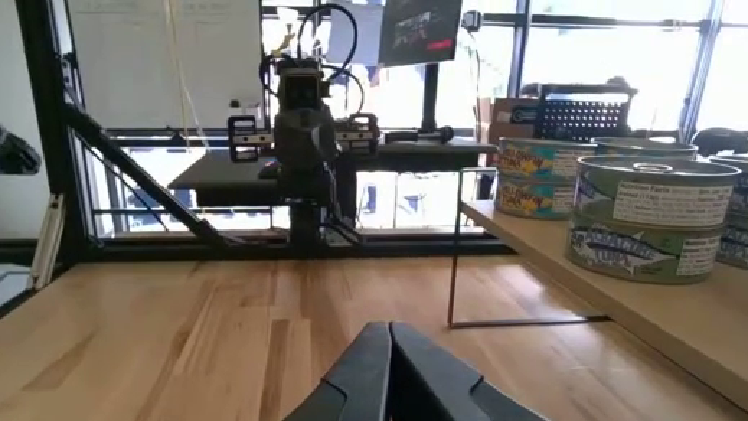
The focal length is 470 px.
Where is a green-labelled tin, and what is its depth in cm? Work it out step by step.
Position in the image: (649, 254)
Edges: (639, 280), (645, 227)
Apparent span = √((645 − 639)² + (280 − 227)²) = 53 px
Real span ≈ 3.2 cm
Distance = focal length × real span ÷ apparent span = 470 × 3.2 ÷ 53 = 28.4 cm
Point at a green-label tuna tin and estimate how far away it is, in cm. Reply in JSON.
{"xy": [636, 189], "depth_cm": 26.1}
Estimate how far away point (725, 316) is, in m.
0.234
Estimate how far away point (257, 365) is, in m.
0.456
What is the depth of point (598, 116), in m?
2.111
